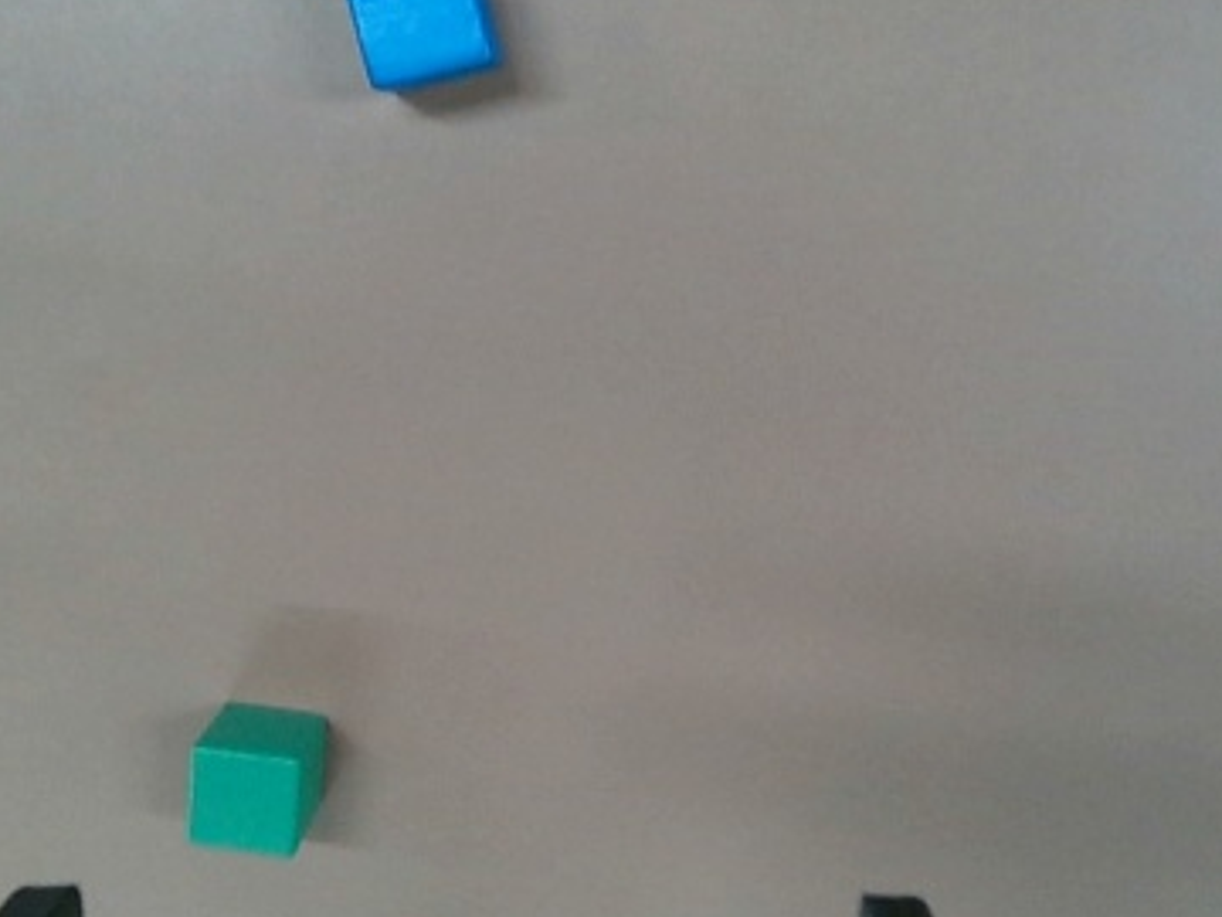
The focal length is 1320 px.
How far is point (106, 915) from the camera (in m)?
0.626
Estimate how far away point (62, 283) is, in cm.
57.9
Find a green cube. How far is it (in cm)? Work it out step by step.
Position in the image: (259, 759)
Edges: (245, 851), (266, 707)
Apparent size = √((266 − 245)² + (851 − 707)²) = 146 px
True size ≈ 6.3 cm
Depth = focal length × true size / apparent size = 1320 × 6.3 / 146 = 57.0 cm
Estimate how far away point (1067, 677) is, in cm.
58.2
